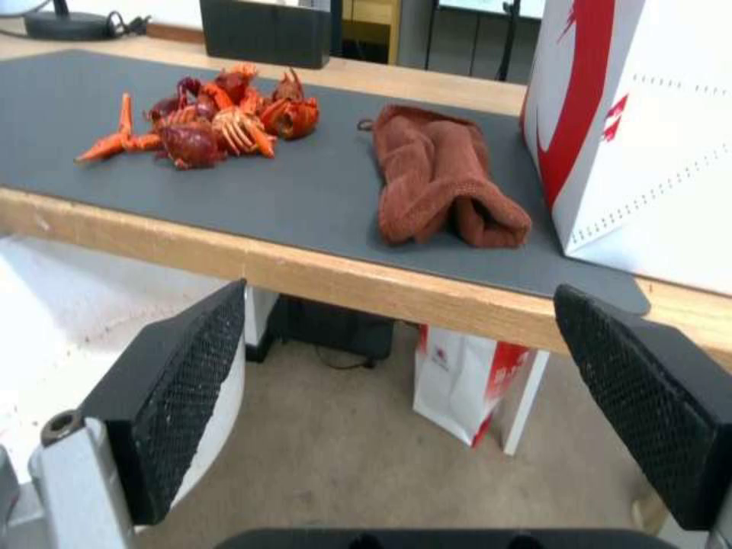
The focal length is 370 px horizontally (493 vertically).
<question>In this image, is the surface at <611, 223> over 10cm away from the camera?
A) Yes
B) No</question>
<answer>A</answer>
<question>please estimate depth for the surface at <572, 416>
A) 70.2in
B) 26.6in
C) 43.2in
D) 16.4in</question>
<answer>C</answer>
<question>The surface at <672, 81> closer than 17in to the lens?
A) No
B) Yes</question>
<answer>B</answer>
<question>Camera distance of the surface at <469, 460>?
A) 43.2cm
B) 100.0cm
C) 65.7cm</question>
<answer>B</answer>
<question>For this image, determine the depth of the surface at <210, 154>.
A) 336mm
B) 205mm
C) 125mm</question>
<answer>A</answer>
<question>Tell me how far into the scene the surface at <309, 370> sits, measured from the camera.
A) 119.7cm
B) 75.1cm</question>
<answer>A</answer>
